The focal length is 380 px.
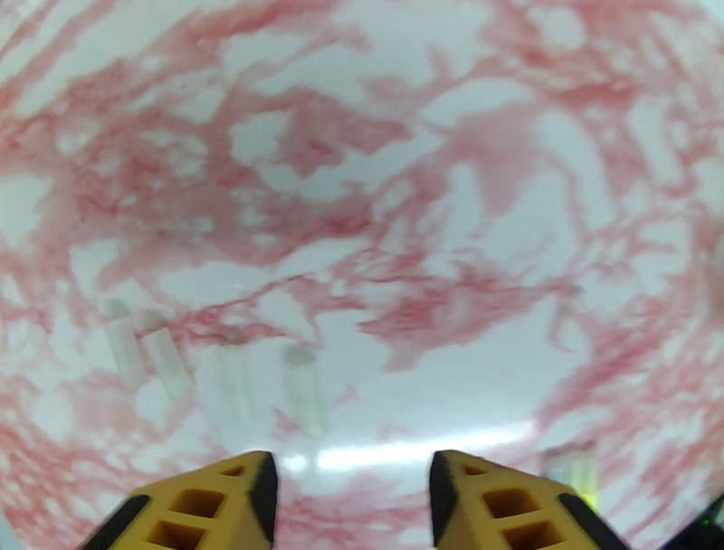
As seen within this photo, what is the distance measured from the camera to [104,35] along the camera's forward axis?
0.155 meters

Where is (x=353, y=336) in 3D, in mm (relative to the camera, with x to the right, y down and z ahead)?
(0, 28, 186)

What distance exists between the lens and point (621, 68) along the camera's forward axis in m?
0.189

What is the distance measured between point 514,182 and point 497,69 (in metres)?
0.067

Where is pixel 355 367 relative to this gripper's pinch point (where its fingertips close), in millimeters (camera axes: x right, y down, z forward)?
(-2, -5, 98)

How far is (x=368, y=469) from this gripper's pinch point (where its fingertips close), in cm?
11.9

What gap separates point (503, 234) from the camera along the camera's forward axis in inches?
7.46

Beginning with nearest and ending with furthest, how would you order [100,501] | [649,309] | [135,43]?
[135,43] → [100,501] → [649,309]

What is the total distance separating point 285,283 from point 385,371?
66mm

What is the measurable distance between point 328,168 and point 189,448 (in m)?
0.166

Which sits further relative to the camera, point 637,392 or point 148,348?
point 637,392

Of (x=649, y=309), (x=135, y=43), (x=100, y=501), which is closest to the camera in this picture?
(x=135, y=43)

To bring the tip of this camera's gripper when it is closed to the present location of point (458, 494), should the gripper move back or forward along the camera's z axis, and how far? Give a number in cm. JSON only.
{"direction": "back", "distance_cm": 2.3}

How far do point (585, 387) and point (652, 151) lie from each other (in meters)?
0.175

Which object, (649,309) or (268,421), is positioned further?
(649,309)

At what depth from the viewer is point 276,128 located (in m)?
0.173

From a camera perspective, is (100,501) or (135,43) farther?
(100,501)

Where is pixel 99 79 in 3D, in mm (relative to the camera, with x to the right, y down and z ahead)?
(-148, -116, 158)

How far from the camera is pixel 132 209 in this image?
16.9 cm

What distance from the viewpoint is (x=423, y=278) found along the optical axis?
7.37 inches

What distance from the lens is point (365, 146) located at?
17.9 centimetres

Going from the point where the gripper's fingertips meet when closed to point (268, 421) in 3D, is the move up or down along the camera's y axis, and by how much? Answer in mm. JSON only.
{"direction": "down", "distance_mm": 24}

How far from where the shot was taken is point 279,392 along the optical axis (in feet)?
0.608

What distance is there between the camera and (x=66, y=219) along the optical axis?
16.5 centimetres

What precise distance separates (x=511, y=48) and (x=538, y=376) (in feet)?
0.639

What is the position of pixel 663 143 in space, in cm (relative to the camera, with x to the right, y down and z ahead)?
(23.5, -10.3, 19.8)

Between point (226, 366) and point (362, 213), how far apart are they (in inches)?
3.97
